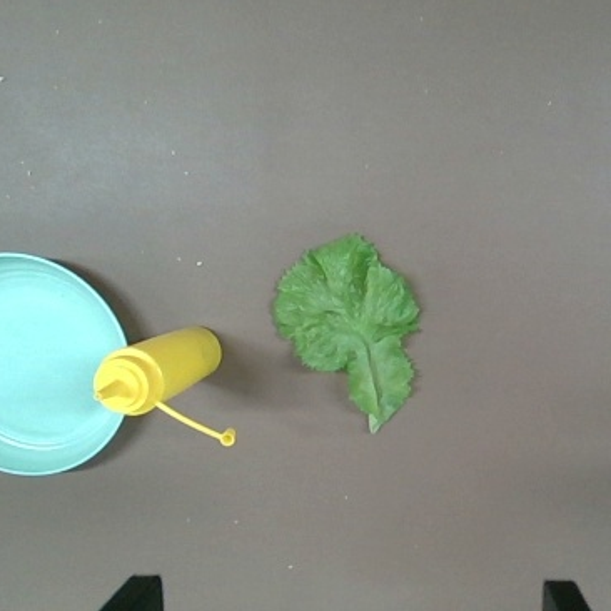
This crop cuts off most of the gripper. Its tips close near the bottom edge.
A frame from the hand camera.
In the camera picture, the vertical way to aim at the green lettuce leaf @ <343, 308> is up.
For the arm to point straight at the yellow squeeze bottle @ <154, 369>, its up/down shift in the gripper's own frame is 2 cm up.
The left/right displacement of the yellow squeeze bottle @ <154, 369> relative to the tool tip is 15 cm to the left.
